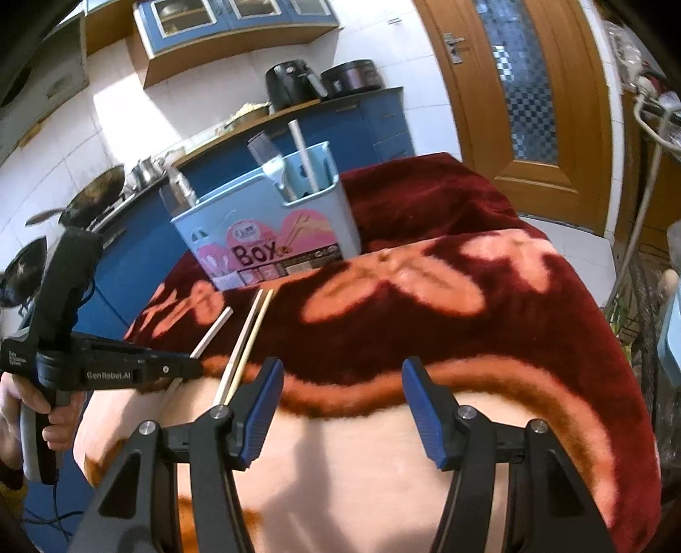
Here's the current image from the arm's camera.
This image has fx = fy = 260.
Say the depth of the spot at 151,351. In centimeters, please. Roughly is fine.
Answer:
18
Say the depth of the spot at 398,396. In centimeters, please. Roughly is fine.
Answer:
13
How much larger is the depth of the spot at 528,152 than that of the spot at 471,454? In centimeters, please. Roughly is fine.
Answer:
85
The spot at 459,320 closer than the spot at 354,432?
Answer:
no
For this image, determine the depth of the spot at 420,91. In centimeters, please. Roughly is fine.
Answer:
104
